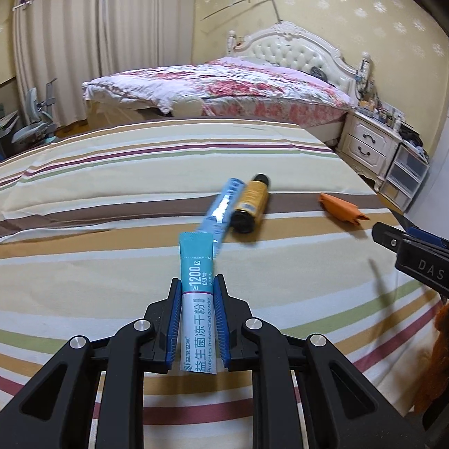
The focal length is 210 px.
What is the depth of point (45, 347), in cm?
10.4
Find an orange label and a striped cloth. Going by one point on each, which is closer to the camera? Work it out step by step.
Orange label: at (251, 204), depth ≈ 16.8 cm
Striped cloth: at (90, 276), depth ≈ 14.6 cm
Depths: 14.6 < 16.8
Answer: striped cloth
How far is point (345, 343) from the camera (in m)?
0.108
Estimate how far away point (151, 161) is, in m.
0.259
